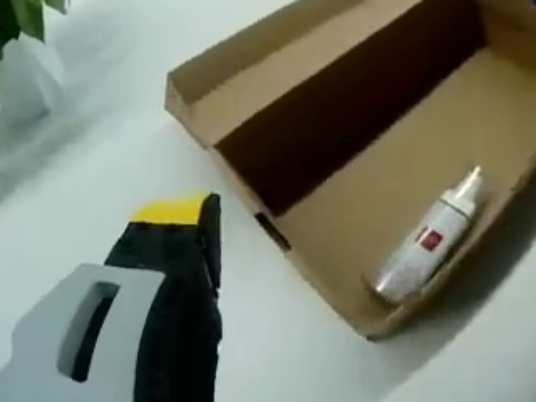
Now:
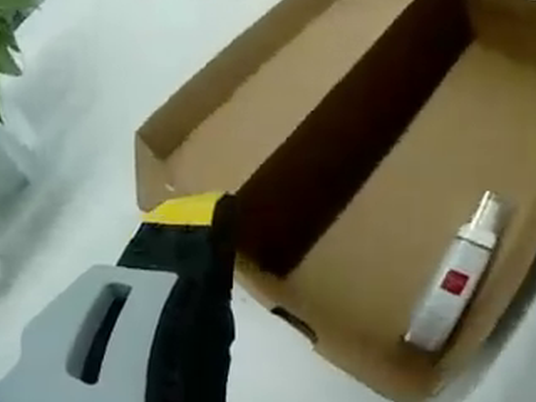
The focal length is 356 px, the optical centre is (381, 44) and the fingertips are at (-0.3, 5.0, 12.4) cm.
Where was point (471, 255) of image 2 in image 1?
[452, 219]
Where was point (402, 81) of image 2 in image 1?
[414, 66]
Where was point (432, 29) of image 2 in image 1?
[449, 31]
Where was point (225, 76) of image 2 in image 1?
[261, 40]
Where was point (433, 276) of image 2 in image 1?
[412, 231]
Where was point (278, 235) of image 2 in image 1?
[280, 174]
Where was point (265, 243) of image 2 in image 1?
[266, 178]
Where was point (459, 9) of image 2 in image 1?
[475, 17]
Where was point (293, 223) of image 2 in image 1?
[296, 168]
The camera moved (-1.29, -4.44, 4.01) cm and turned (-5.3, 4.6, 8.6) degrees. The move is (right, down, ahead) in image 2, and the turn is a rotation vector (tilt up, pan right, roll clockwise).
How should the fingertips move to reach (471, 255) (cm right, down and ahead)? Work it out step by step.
Same point in image 1: (452, 219)
Lens distortion: too large to triangulate
Depth ≈ 19.4 cm
Right of the camera ≈ 5.8 cm
Down from the camera ≈ 13.6 cm
From the fingertips = (right, down, depth) − fingertips = (5.8, 13.6, 19.4) − (-0.3, 5.0, 12.4) = (6.1, 8.6, 7.0) cm
If I closed now, would that point be between the fingertips? no
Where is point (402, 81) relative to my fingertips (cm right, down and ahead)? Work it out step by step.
Same point in image 1: (414, 66)
Lens distortion: small
Without the rotation = (414, 66) rotated by (5.3, -4.6, -8.6) degrees = (386, 30)
Shift in y = 30 − 81 = -51 px
Pixels from centre = 30 − 44 = -14 px
Depth = (focal length × move down − pixels from centre × move ahead) ÷ shift = (356 × (-4.44) − (-14) × 4.01) ÷ (-51) = (-1580.64 − (-56.14)) ÷ (-51) = -1524.5 ÷ (-51) = 29.9 cm
Right of the camera = (x − centre x) × depth ÷ focal length = (402 − 381) × 29.9 ÷ 356 = 1.8 cm
Down from the camera = (y − centre y) × depth ÷ focal length = (81 − 44) × 29.9 ÷ 356 = 3.1 cm
From the fingertips = (right, down, depth) − fingertips = (1.8, 3.1, 29.9) − (-0.3, 5.0, 12.4) = (2.1, -1.9, 17.5) cm
If I closed now, would that point be between the fingertips? no
